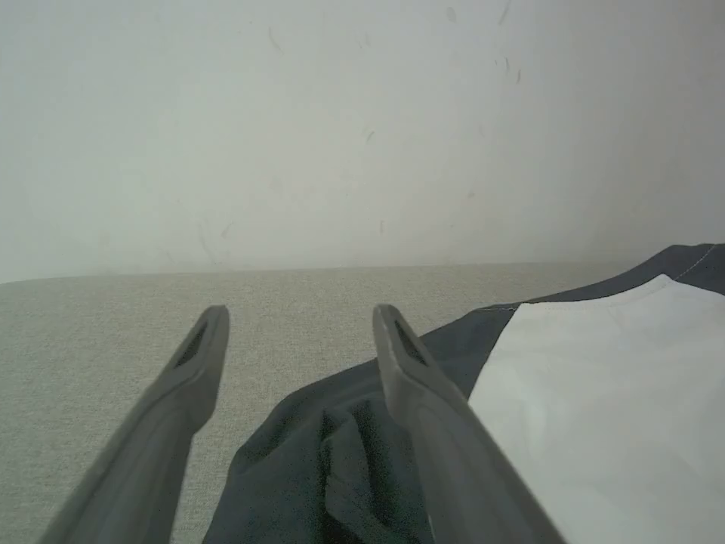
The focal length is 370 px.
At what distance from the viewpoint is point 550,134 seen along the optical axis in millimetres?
528

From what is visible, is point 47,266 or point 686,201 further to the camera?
point 686,201

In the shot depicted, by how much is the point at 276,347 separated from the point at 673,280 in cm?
32.0

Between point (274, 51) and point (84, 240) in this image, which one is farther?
point (84, 240)

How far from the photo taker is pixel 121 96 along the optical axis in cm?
40.6

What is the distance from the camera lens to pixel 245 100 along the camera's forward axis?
435 millimetres

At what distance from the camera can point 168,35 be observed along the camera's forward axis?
38.3 cm

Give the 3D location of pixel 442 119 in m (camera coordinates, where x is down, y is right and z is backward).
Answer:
(-0.197, 0.102, -0.492)

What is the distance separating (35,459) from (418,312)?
292 mm

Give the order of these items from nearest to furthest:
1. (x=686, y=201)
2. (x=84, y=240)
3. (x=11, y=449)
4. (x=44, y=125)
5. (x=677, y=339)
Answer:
(x=11, y=449) → (x=677, y=339) → (x=44, y=125) → (x=84, y=240) → (x=686, y=201)

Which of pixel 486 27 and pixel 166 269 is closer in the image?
pixel 486 27

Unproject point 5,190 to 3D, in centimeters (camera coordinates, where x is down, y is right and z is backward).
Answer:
(-10.9, -47.9, -43.4)

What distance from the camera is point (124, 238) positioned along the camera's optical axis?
501mm

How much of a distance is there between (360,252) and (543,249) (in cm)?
29.5

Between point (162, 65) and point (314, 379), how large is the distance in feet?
1.30

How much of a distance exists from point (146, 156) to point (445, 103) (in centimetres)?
38.9

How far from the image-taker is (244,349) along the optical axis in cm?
28.5

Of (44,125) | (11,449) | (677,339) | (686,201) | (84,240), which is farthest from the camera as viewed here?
(686,201)

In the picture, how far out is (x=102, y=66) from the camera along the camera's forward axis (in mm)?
386

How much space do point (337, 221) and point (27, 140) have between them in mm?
419

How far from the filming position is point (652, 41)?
19.04 inches

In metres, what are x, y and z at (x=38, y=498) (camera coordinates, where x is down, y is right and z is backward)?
(0.122, -0.173, -0.176)

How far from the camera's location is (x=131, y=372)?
0.840ft
